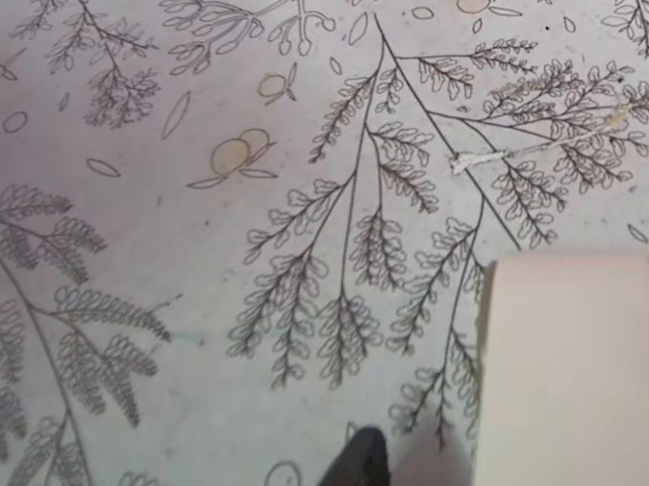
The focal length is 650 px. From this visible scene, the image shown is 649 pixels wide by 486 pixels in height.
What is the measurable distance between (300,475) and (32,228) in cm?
8.5

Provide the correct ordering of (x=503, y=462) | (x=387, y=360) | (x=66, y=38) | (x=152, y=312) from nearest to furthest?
1. (x=503, y=462)
2. (x=387, y=360)
3. (x=152, y=312)
4. (x=66, y=38)

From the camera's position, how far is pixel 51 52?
203 mm

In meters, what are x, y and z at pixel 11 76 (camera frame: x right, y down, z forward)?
(-0.079, -0.044, 0.201)

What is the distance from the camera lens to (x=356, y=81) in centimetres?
16.1

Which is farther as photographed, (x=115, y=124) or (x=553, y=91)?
(x=115, y=124)

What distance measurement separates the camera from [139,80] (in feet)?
0.607

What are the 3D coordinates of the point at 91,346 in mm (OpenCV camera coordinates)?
(-40, 16, 147)

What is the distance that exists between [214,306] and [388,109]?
53 millimetres

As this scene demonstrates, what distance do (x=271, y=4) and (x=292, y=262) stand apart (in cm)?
8.0

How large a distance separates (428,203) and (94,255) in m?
0.070

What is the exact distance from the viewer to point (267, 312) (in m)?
0.137

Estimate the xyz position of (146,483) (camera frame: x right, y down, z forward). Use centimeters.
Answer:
(-2.5, 3.5, 13.0)

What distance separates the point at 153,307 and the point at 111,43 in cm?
8.3

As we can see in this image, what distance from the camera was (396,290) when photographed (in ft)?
0.426

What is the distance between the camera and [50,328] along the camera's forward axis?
153 mm

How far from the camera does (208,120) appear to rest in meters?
0.169

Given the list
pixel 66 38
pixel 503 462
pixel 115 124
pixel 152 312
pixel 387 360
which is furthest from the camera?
pixel 66 38

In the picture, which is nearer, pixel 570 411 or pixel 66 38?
pixel 570 411

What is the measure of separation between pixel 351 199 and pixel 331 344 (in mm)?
30

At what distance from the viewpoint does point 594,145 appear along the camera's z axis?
0.423 ft

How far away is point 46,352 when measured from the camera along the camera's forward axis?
0.492ft

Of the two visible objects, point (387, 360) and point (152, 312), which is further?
point (152, 312)
